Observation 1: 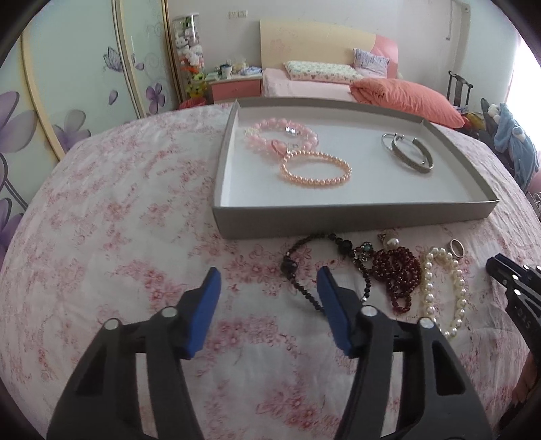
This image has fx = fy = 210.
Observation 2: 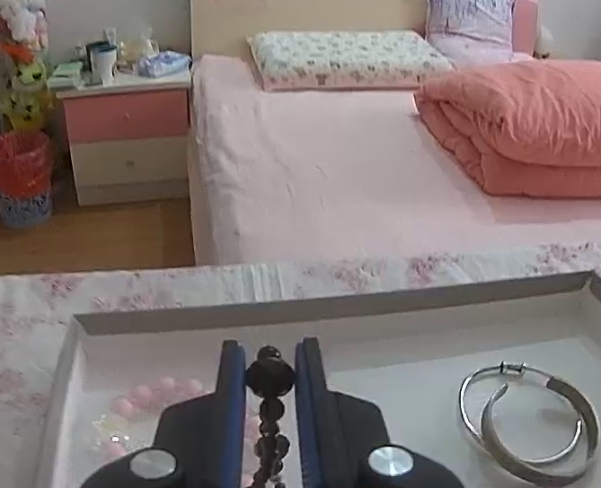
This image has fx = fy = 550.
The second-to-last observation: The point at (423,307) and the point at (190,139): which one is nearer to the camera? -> The point at (423,307).
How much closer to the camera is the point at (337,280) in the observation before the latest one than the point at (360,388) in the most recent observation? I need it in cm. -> 15.6cm.
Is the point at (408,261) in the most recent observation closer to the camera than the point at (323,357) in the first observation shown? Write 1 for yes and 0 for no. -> 0
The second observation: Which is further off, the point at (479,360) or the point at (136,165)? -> The point at (136,165).
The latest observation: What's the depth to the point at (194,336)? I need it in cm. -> 29.3cm.
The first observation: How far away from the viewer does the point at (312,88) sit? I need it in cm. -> 124.7cm.
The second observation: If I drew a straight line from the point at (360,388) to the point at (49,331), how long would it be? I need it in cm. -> 19.0cm.
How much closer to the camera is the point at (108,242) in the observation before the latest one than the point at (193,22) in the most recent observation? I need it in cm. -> 178.8cm.
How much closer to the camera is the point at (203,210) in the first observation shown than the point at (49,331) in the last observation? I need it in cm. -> 14.2cm.
